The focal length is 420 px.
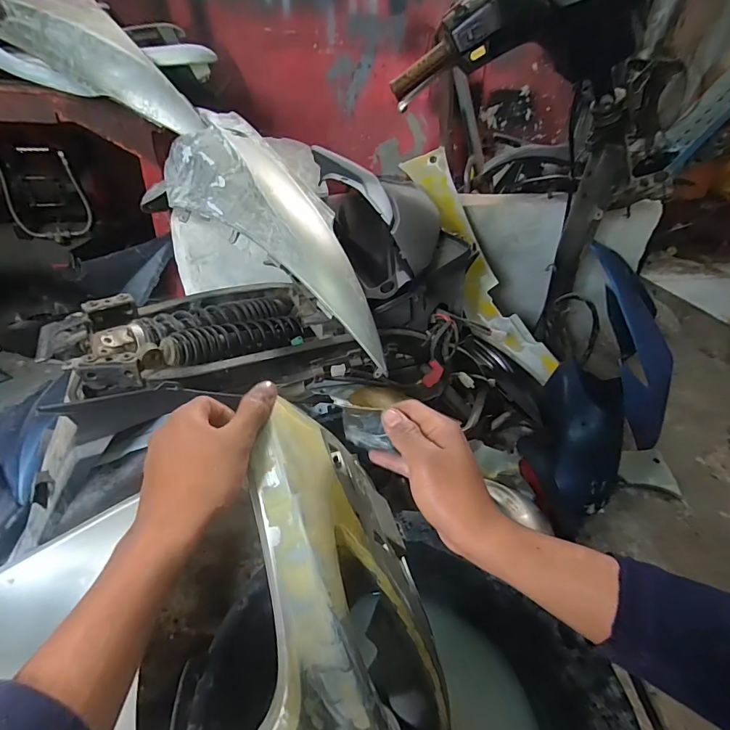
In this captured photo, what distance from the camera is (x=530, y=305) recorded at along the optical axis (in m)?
1.139

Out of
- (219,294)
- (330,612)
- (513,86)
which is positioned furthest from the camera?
(513,86)

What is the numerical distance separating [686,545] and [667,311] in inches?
37.64

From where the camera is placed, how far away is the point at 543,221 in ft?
3.384

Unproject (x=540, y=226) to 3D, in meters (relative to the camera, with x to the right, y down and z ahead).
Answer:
(0.439, -0.347, 1.041)

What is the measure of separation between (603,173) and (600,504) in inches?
25.20

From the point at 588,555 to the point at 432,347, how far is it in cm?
45.1

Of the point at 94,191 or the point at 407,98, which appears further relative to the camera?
the point at 94,191

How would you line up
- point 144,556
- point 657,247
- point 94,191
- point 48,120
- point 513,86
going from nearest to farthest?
point 144,556
point 48,120
point 94,191
point 513,86
point 657,247

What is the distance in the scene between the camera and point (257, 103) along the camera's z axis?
1.399m

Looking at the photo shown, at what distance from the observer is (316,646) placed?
0.319 meters

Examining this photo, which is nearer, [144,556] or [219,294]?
[144,556]

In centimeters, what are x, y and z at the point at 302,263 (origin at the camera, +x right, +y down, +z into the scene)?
(-9.1, -14.8, 60.9)

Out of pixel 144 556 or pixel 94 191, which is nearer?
pixel 144 556

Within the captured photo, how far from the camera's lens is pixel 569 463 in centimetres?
80.0

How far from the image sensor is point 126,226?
121.4 cm

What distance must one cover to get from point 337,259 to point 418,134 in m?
1.160

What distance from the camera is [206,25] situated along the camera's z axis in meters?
1.247

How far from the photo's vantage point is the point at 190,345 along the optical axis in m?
0.551

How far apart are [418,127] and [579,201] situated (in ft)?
2.908

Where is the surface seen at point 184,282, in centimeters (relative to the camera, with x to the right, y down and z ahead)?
(-40.7, -18.6, 93.8)

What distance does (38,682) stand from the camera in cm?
19.2

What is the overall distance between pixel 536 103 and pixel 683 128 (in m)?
0.592
